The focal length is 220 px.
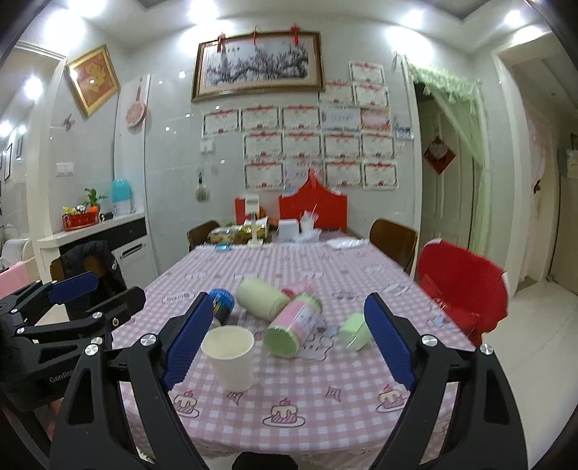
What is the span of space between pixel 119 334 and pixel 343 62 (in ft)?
6.348

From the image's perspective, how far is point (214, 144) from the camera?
1.417 meters

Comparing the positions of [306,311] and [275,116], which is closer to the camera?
[306,311]

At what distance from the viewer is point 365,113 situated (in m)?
1.355

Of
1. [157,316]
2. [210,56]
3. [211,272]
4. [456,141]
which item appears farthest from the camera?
[456,141]

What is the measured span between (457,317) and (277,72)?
172.2 centimetres

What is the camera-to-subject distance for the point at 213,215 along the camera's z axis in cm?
153.2

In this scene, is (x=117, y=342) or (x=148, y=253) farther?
(x=148, y=253)

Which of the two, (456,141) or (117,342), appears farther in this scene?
(456,141)

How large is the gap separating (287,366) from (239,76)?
5.586 ft

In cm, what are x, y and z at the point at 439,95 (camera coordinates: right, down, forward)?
(125.4, -116.1, 124.5)

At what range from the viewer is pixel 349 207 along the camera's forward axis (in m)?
1.514

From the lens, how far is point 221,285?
2.087 feet

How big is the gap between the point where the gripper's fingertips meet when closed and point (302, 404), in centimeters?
23.2

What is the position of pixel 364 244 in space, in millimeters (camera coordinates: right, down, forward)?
(351, 41, 979)

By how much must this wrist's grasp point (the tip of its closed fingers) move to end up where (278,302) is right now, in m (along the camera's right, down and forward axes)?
(-0.019, 0.096, 0.301)

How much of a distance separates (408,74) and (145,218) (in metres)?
2.404

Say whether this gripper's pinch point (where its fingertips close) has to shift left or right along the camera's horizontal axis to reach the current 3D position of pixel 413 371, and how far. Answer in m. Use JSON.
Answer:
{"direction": "right", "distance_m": 0.045}

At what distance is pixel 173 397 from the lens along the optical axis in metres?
0.236

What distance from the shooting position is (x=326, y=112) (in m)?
1.363

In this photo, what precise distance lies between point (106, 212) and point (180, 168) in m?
0.679

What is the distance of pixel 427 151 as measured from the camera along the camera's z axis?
199.9cm

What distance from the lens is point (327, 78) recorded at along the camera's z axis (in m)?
1.297

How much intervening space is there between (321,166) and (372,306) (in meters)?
1.454

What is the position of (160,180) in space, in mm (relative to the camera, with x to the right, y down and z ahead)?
(-973, -422, 1470)

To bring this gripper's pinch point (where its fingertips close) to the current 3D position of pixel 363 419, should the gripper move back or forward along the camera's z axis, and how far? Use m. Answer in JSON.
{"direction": "forward", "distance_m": 0.077}

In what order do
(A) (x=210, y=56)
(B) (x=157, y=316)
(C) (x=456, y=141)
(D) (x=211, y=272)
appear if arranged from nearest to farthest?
(B) (x=157, y=316) → (D) (x=211, y=272) → (A) (x=210, y=56) → (C) (x=456, y=141)
